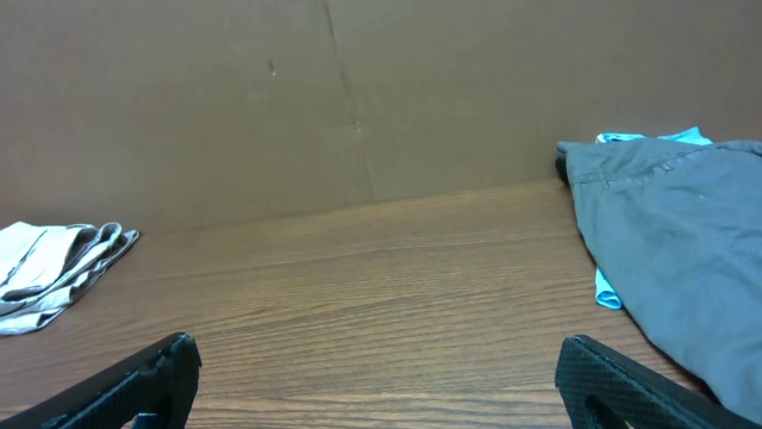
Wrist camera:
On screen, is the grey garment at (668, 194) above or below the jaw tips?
above
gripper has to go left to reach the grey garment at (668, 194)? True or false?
false
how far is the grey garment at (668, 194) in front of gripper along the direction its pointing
0.302 m
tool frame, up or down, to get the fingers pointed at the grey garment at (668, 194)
down
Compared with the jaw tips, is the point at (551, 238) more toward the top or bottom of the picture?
top
